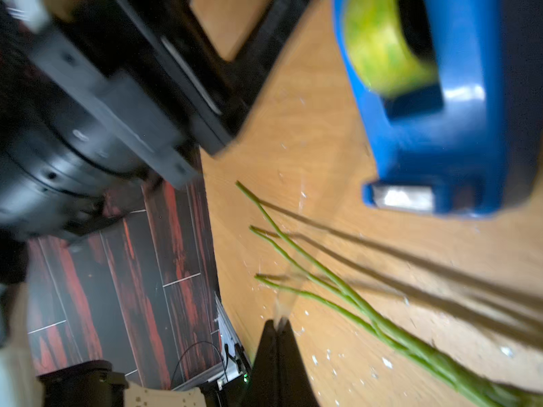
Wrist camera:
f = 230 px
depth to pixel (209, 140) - 4.1 inches
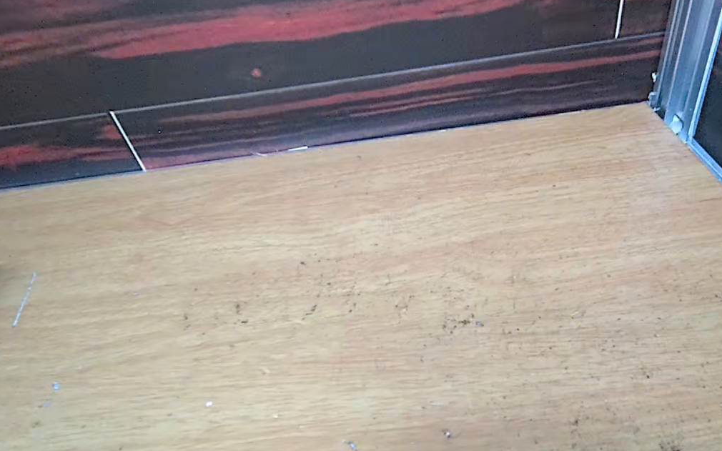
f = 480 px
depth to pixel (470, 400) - 8.5 inches
